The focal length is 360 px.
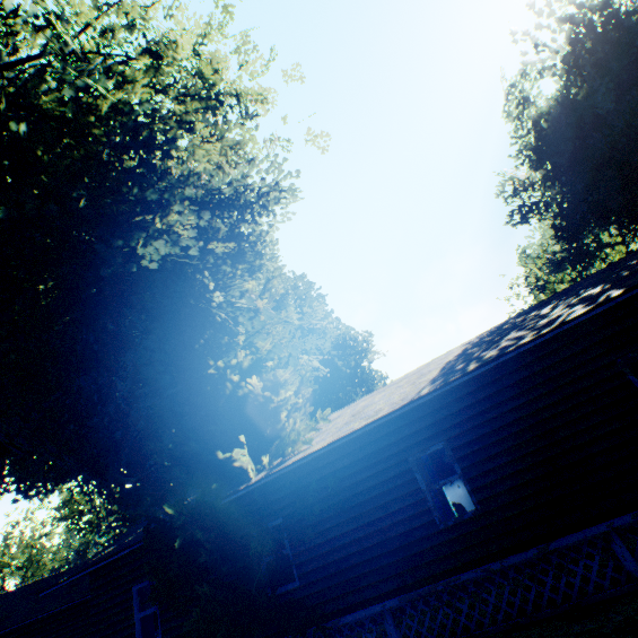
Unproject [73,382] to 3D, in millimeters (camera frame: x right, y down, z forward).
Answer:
(-7627, 1961, 11713)

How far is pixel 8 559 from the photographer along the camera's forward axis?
227 ft

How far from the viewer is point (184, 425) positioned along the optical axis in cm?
1203

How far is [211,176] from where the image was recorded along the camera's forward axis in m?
17.8

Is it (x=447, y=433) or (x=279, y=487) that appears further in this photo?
(x=279, y=487)

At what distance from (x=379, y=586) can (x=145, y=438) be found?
1042cm

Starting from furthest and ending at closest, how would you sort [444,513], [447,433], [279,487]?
[444,513]
[279,487]
[447,433]

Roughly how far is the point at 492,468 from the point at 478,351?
287 cm

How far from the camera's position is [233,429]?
11798mm

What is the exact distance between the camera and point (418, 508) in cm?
848

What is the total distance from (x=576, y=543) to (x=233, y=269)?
12.4 meters

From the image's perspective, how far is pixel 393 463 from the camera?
9036mm

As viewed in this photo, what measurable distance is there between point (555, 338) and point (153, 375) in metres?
11.4

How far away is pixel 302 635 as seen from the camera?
862 cm

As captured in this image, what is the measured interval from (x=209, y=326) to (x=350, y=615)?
8508 mm

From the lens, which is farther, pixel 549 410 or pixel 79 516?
pixel 79 516

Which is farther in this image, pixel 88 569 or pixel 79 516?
pixel 79 516

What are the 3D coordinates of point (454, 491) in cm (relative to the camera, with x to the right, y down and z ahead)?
(638, 810, 1694)

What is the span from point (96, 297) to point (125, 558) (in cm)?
901

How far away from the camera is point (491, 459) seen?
801 centimetres

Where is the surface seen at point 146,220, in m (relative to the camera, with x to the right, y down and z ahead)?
(-4.34, -2.48, 9.24)

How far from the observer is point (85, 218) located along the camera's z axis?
347 inches

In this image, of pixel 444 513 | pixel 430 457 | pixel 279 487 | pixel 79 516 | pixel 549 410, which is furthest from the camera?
pixel 79 516
